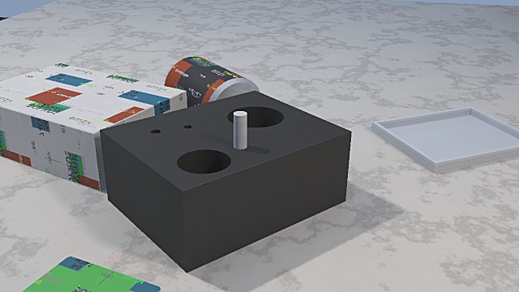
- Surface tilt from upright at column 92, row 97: 90°
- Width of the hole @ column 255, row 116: 2.1 inches
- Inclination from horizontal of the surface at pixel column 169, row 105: 90°
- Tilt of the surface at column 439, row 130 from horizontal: 0°
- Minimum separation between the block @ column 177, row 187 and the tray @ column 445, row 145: 4.5 inches
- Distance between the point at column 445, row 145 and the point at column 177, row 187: 13.9 inches
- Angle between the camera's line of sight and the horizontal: 25°
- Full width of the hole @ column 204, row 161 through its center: 1.6 inches
